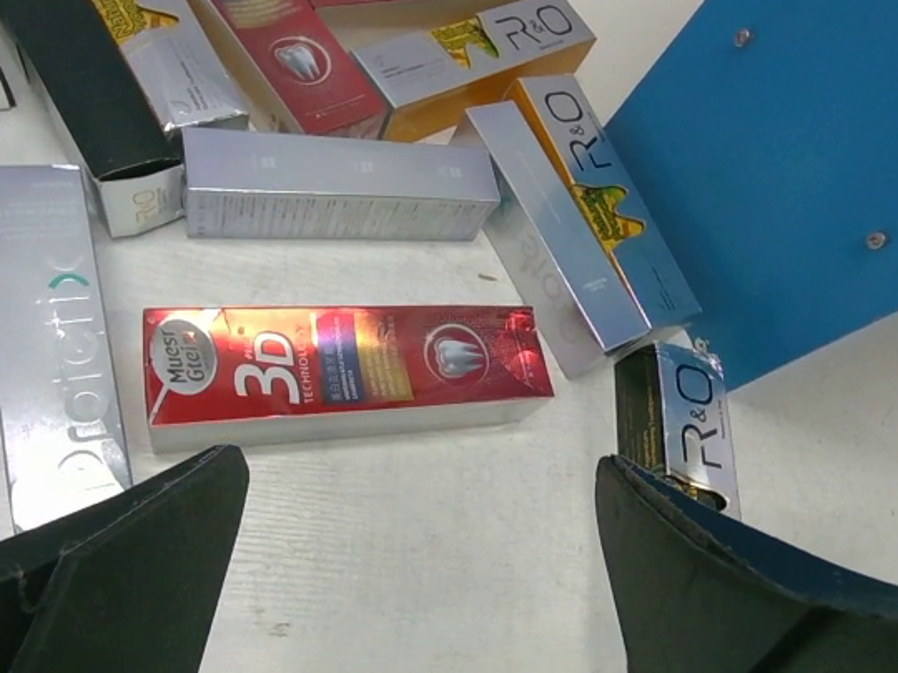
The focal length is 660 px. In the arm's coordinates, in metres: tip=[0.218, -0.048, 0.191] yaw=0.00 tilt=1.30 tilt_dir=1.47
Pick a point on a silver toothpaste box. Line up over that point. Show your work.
Silver toothpaste box: at (57, 399)
Going straight down, the gripper lands at: (303, 567)
Error right in the image: about -0.109 m
Error up in the image: about 0.055 m
Image right, in the arm's axes = (cos(yaw), sin(yaw)) = (cos(0.00), sin(0.00)) = (1.000, 0.000)
Image up, in the arm's axes = (-sin(yaw), cos(yaw)) = (0.000, 1.000)
Move = error right * image right + error up * image up = -0.109 * (1.000, 0.000) + 0.055 * (0.000, 1.000) = (-0.109, 0.055) m
Goal = tip + move = (0.218, -0.048) + (-0.109, 0.055) = (0.109, 0.007) m
Distance to move = sqrt((-0.109)^2 + 0.055^2) = 0.122 m
Lined up before the move (within 0.02 m)? 0.122 >= 0.02, so no
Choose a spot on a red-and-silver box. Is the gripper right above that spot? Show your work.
Red-and-silver box: at (256, 374)
Going straight down, the gripper lands at: (303, 567)
Error right in the image: about -0.033 m
Error up in the image: about 0.077 m
Image right, in the arm's axes = (cos(yaw), sin(yaw)) = (cos(0.00), sin(0.00)) = (1.000, 0.000)
Image up, in the arm's axes = (-sin(yaw), cos(yaw)) = (0.000, 1.000)
Move = error right * image right + error up * image up = -0.033 * (1.000, 0.000) + 0.077 * (0.000, 1.000) = (-0.033, 0.077) m
Goal = tip + move = (0.218, -0.048) + (-0.033, 0.077) = (0.185, 0.029) m
Distance to move = sqrt((-0.033)^2 + 0.077^2) = 0.084 m
Lined up (within 0.02 m)? 0.084 >= 0.02, so no
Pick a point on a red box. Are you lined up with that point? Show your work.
Red box: at (301, 83)
Going straight down, the gripper lands at: (303, 567)
Error right in the image: about -0.031 m
Error up in the image: about 0.252 m
Image right, in the arm's axes = (cos(yaw), sin(yaw)) = (cos(0.00), sin(0.00)) = (1.000, 0.000)
Image up, in the arm's axes = (-sin(yaw), cos(yaw)) = (0.000, 1.000)
Move = error right * image right + error up * image up = -0.031 * (1.000, 0.000) + 0.252 * (0.000, 1.000) = (-0.031, 0.252) m
Goal = tip + move = (0.218, -0.048) + (-0.031, 0.252) = (0.187, 0.204) m
Distance to move = sqrt((-0.031)^2 + 0.252^2) = 0.254 m
Lined up (within 0.02 m)? 0.254 >= 0.02, so no
